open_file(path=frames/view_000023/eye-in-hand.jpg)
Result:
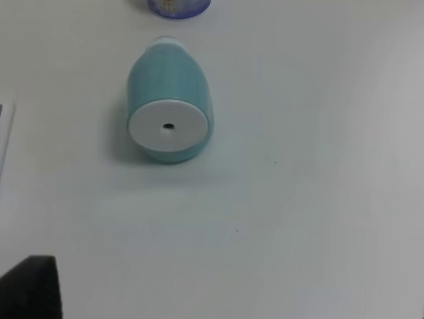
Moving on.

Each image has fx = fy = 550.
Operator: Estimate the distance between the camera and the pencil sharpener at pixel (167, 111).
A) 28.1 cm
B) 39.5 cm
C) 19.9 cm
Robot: B
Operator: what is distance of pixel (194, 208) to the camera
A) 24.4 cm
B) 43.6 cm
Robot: B
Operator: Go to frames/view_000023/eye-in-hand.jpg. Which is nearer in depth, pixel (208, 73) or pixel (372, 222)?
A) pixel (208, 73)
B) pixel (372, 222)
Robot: B
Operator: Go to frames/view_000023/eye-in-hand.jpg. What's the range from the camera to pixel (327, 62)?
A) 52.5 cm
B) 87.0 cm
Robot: A
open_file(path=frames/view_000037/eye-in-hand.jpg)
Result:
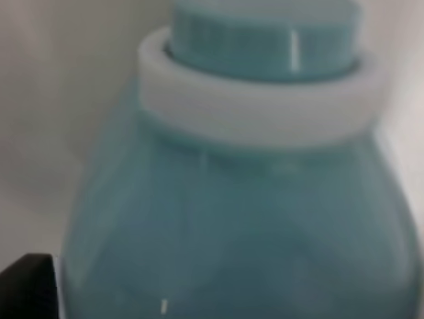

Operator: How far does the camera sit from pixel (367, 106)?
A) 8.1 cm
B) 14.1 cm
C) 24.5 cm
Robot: B
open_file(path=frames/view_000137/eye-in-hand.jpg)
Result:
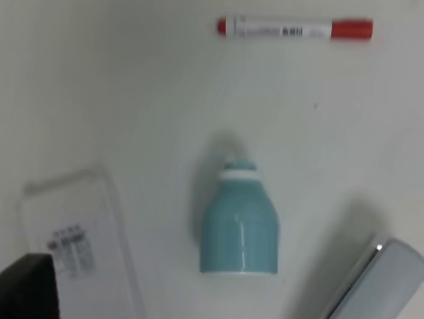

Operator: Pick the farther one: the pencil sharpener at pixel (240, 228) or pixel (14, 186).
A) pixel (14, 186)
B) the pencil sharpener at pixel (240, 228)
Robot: A
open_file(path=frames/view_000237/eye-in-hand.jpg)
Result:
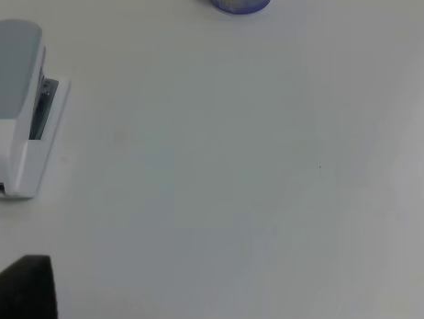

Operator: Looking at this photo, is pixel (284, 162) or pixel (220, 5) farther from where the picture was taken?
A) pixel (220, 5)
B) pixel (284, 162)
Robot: A
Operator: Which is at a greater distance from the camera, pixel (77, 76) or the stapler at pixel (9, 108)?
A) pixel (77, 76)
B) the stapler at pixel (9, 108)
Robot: A
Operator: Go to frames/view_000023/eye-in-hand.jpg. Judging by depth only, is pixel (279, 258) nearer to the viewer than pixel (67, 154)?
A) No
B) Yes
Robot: B
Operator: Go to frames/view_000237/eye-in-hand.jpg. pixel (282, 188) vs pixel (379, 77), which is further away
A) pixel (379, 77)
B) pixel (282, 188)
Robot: A
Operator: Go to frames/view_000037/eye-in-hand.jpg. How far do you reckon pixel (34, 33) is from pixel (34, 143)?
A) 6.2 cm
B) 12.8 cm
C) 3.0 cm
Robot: C
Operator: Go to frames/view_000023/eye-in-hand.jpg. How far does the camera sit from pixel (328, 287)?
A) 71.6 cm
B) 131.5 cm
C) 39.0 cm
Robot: C
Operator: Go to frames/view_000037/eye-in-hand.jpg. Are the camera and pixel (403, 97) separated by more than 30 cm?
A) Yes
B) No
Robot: B
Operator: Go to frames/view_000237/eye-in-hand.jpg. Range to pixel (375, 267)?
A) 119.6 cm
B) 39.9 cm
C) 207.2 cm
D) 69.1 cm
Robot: B
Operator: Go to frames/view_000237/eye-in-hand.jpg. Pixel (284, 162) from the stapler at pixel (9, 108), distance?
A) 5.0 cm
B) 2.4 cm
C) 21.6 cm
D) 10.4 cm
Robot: C
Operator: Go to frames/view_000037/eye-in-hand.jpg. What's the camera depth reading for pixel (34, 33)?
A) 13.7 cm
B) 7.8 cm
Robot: A
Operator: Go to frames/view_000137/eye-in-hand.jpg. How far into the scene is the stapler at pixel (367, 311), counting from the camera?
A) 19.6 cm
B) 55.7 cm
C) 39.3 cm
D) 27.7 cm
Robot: C
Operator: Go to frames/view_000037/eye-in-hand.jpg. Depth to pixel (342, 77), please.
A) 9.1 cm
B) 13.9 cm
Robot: B
